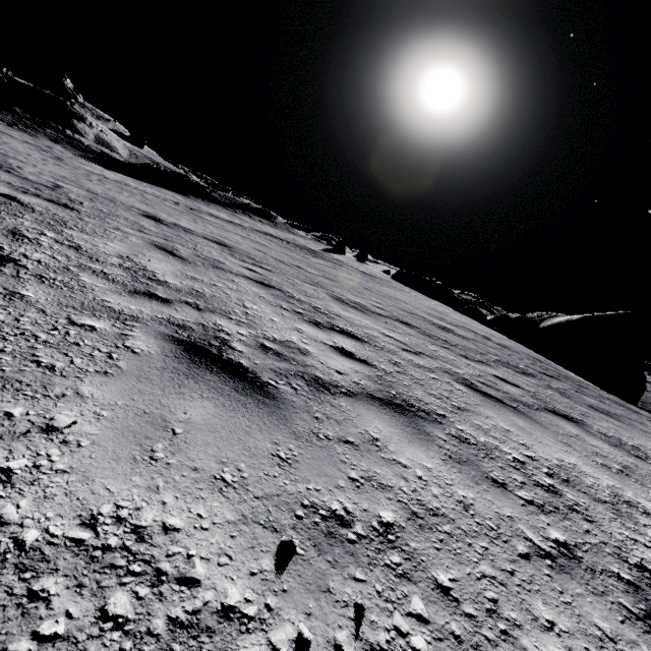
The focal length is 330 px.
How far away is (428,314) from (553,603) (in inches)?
480

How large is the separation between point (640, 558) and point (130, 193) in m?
17.5

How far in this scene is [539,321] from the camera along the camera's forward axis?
28.4 meters

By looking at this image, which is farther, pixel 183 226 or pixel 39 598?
pixel 183 226

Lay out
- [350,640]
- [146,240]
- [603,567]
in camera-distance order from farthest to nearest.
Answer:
[146,240] > [603,567] > [350,640]

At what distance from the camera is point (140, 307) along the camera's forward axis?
302 cm

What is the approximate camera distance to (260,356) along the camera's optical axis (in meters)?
3.03

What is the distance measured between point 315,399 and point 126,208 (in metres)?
9.44

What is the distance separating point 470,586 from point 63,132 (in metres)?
56.1

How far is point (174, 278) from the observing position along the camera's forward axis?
437 cm

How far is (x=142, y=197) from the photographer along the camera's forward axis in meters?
14.5

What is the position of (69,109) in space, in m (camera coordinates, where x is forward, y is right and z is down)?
(44.19, -34.73, -29.34)

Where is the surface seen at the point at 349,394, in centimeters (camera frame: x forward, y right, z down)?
(299, 22, 63)

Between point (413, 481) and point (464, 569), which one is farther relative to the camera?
point (413, 481)

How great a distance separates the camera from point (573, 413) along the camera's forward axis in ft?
19.6

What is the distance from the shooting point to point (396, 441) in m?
2.49

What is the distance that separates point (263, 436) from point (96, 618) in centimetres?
108

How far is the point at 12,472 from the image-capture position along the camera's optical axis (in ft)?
3.88

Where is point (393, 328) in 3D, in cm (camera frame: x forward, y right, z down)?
(742, 154, 6)

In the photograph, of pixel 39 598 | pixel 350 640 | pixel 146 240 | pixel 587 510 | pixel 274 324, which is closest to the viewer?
pixel 39 598

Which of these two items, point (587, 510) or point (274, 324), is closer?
point (587, 510)

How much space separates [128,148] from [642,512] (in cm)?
6887

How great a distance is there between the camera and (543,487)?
8.92 feet
